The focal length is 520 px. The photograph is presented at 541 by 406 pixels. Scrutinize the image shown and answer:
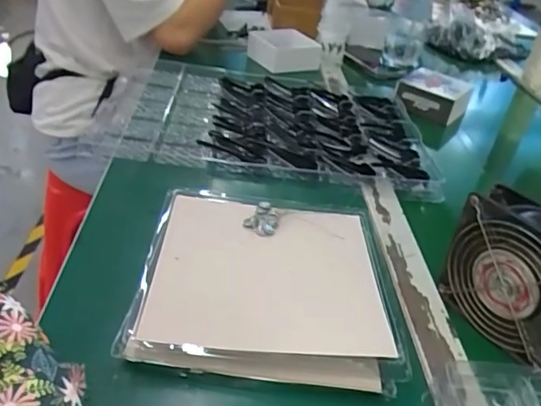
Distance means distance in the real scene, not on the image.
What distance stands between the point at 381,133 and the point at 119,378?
53.1cm

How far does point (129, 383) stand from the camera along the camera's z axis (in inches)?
14.70

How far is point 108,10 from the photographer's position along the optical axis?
3.136ft

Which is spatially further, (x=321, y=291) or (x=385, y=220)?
(x=385, y=220)

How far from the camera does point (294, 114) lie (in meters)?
0.78

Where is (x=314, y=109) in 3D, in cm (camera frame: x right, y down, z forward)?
(6.8, -14.5, 80.1)

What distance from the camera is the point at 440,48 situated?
1404mm

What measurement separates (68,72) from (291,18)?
0.53m

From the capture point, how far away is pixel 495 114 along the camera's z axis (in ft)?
4.24

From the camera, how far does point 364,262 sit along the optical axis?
1.512 feet

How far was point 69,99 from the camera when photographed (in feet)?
3.52

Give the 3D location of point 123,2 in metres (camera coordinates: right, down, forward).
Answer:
(-0.267, -0.364, 0.935)

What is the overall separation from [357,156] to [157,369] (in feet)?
1.39

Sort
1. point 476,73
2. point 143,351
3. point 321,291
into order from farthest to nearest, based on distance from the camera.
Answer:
point 476,73 > point 321,291 > point 143,351

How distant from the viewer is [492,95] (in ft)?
4.10

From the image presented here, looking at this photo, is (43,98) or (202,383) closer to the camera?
(202,383)

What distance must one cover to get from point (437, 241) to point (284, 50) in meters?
0.51

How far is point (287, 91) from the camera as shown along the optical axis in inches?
33.77

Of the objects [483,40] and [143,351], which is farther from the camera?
[483,40]

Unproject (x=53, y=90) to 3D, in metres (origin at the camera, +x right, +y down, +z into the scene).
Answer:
(-0.460, -0.238, 1.092)

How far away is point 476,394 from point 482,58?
1.20m

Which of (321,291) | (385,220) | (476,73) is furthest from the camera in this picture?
(476,73)

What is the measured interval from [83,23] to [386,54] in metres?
0.68
